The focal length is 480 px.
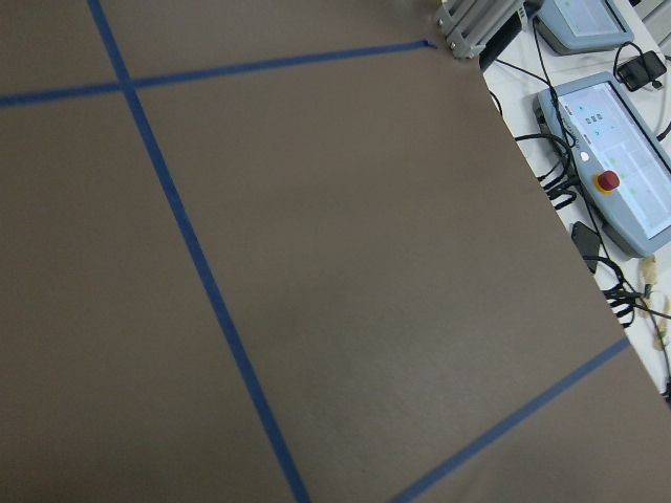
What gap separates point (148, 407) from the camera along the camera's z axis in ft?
1.09

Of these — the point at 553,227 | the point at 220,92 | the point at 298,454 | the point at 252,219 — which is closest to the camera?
the point at 298,454

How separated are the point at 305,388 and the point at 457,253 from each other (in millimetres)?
208

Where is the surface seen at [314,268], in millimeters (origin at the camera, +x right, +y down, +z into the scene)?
(-20, 16, 419)

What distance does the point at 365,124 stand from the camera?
19.55 inches

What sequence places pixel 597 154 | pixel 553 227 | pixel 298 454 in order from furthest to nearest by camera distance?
pixel 597 154
pixel 553 227
pixel 298 454

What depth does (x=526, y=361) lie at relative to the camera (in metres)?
0.47

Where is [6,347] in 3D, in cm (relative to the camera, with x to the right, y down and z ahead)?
(-21.5, 6.3, 31.4)

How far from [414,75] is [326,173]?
0.18m

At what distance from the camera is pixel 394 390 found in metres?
0.41

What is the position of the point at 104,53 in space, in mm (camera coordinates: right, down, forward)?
(-198, -167, 412)

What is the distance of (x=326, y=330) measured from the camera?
0.40m

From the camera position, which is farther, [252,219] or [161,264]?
[252,219]

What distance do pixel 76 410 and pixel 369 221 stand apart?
0.916ft

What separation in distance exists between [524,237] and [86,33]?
467mm

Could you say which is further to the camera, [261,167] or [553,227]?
[553,227]

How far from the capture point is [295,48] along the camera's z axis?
49.5cm

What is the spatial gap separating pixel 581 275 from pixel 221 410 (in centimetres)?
41.5

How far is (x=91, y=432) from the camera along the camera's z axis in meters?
0.32

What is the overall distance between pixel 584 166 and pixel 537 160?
7.5 centimetres

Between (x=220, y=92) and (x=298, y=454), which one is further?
(x=220, y=92)

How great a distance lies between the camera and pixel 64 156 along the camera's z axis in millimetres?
370

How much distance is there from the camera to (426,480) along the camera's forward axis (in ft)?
1.28
